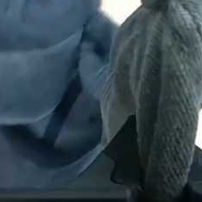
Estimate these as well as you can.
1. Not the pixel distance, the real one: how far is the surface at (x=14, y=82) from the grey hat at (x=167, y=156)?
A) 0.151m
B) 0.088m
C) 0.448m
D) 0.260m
D
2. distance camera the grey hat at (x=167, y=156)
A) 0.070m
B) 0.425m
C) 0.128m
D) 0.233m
A
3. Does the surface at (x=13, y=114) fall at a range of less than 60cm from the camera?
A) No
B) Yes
B
